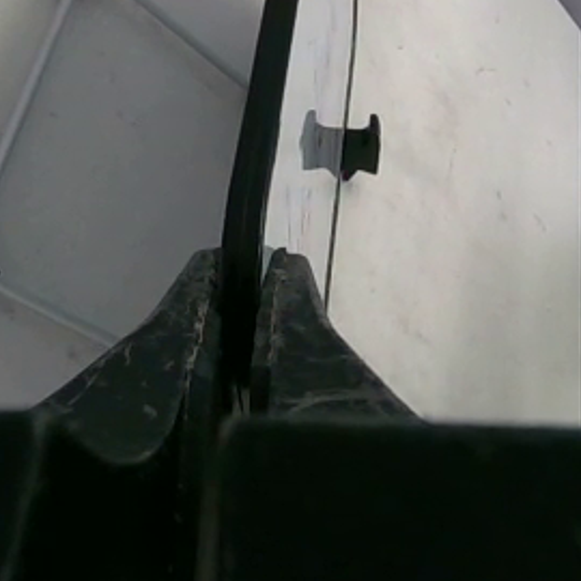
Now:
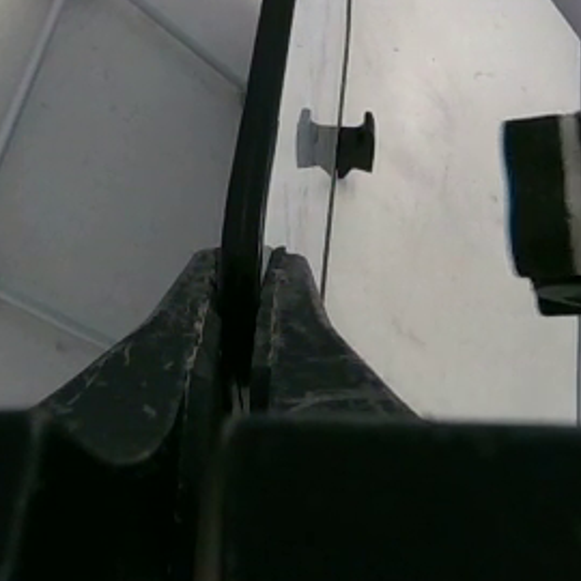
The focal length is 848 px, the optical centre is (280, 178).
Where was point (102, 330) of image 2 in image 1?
[113, 336]
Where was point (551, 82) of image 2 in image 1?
[553, 75]
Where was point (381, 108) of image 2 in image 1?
[386, 107]
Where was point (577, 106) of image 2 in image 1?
[579, 98]
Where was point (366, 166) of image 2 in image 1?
[372, 168]
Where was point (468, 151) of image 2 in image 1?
[471, 147]
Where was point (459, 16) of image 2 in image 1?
[461, 11]
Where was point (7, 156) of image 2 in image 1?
[17, 164]
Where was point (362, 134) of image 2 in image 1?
[367, 136]
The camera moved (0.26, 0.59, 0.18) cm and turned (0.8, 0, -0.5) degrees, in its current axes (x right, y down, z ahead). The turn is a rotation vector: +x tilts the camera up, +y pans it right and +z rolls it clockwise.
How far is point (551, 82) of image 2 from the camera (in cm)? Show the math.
Match in image 1: (553, 75)
Lens distortion: small
Corrected for the turn = (553, 75) rotated by (-0.8, 0, 0.5) degrees = (553, 89)
Disparity in y = 89 - 82 = 7 px, too small to triangulate
Depth: about 70.5 cm
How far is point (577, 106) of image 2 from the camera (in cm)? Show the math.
Match in image 1: (579, 98)
Lens distortion: small
Corrected for the turn = (579, 98) rotated by (-0.8, 0, 0.5) degrees = (579, 113)
Disparity in y = 113 - 106 = 7 px, too small to triangulate
Depth: about 73.7 cm
